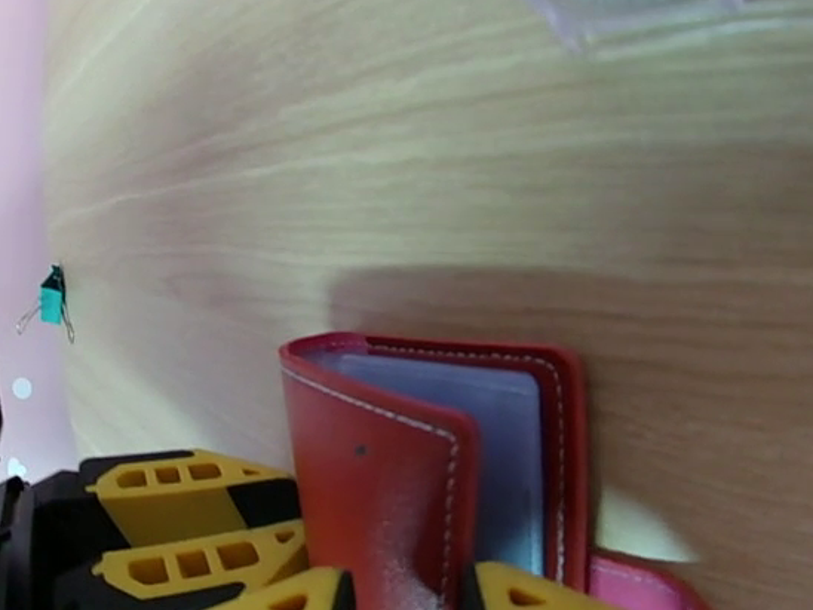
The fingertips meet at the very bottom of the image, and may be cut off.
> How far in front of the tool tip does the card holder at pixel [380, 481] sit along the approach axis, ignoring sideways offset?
2.0 centimetres.
